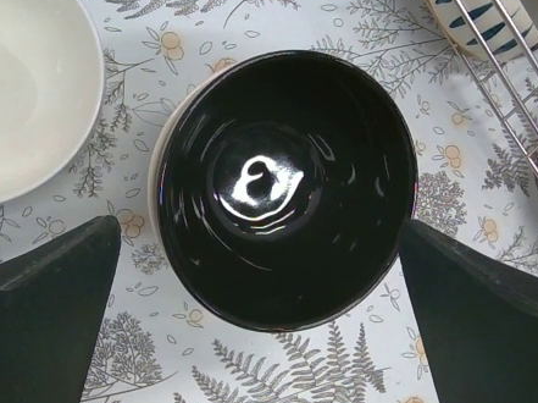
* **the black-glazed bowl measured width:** 11 cm
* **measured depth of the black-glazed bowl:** 24 cm
